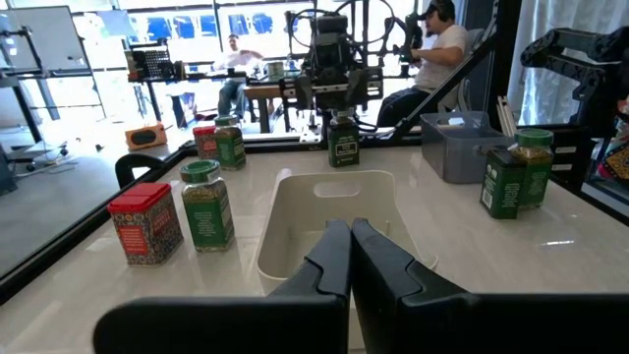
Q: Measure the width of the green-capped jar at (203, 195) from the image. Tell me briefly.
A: About 50 millimeters.
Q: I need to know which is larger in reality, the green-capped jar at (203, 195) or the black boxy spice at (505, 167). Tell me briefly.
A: The green-capped jar, by longest dimension.
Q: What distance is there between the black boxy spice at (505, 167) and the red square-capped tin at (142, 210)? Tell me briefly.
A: Best guess: 457 millimeters.
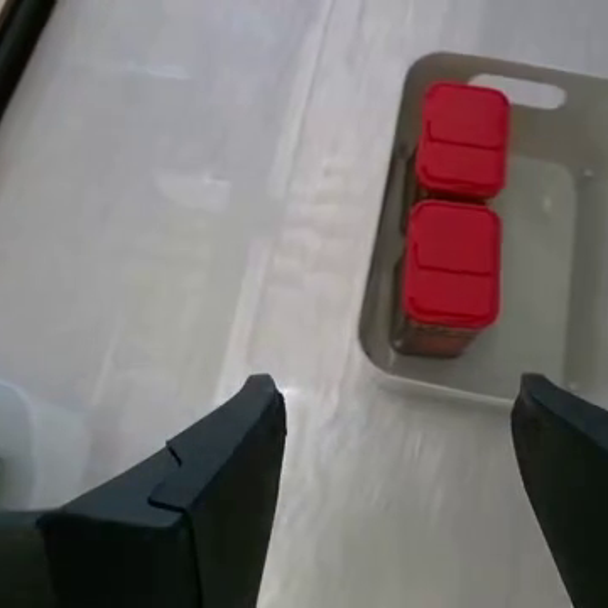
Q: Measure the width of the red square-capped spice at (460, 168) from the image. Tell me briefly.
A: About 46 millimeters.
